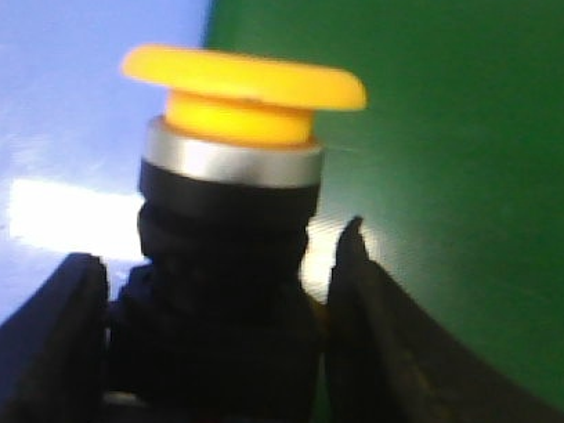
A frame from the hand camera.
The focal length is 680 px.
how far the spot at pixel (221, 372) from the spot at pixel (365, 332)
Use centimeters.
approx 2.3 centimeters

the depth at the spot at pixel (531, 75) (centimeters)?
Depth: 18.1 centimeters.

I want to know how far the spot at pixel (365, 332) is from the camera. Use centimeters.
10.6 centimeters from the camera.

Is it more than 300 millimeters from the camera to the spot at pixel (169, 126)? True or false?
false

